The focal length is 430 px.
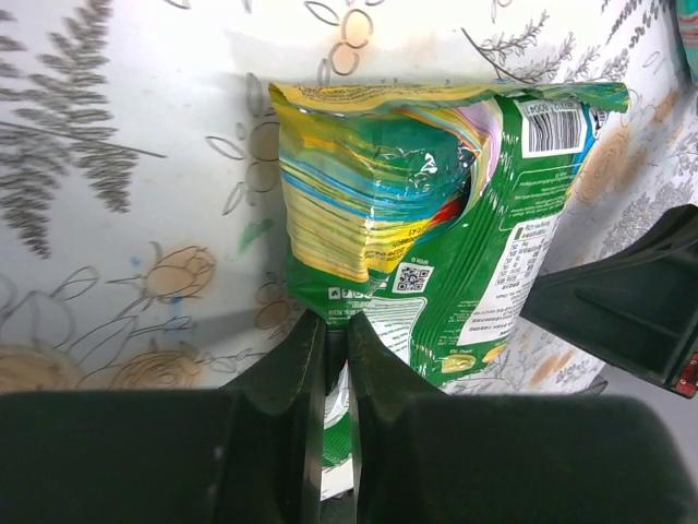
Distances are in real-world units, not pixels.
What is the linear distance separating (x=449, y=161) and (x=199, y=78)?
0.210 ft

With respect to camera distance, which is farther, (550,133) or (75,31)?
(550,133)

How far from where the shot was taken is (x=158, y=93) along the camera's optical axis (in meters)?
0.092

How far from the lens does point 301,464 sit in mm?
71

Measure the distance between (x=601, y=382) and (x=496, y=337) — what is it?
54.9 cm

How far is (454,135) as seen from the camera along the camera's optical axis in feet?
0.359

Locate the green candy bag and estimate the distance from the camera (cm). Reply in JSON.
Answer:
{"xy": [425, 197], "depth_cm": 11.2}

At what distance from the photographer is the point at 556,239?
0.257m

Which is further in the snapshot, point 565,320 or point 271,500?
point 565,320

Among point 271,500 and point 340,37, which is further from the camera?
point 340,37

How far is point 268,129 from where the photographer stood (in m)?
0.111

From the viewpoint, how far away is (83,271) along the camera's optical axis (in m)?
0.103

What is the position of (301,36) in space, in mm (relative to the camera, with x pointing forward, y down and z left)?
(104, -56, 9)

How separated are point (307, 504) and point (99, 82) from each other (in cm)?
9.3

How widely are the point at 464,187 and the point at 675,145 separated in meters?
0.265

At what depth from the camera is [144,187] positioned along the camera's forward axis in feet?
0.330

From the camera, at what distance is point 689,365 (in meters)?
0.201

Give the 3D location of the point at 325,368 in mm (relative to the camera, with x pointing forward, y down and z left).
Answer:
(134, 32, 5)
